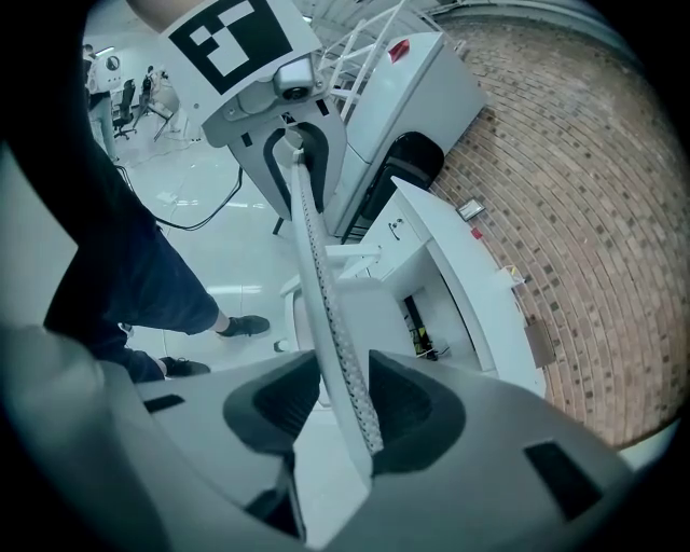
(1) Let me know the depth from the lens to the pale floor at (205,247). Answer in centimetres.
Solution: 84.3 centimetres.
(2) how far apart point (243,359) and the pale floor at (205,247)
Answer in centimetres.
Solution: 72.6 centimetres.
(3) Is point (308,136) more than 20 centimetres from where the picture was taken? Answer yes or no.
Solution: No.
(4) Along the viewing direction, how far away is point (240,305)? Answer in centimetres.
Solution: 77.9 centimetres.
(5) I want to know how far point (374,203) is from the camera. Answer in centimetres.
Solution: 100.4 centimetres.
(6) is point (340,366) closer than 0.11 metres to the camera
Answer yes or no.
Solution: Yes.
